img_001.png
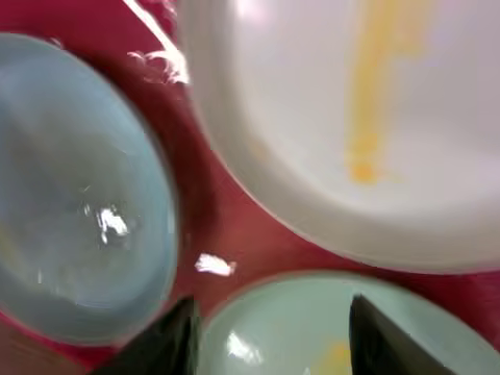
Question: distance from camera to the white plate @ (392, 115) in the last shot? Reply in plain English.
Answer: Roughly 14.6 cm.

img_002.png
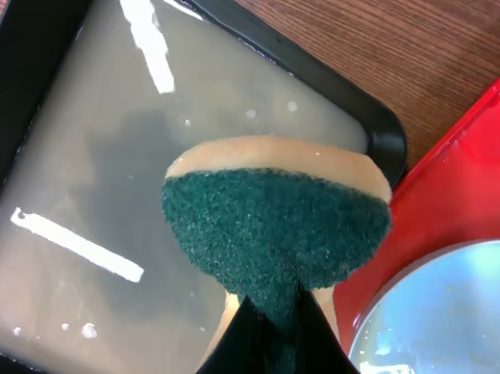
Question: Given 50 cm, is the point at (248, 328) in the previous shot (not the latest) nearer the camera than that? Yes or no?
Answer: yes

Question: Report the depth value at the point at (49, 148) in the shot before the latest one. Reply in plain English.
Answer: Approximately 21.2 cm.

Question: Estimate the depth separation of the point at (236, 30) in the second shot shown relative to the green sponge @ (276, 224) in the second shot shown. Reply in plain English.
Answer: By about 10.3 cm.

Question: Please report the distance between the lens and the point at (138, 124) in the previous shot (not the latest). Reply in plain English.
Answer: It's 18.6 cm away.

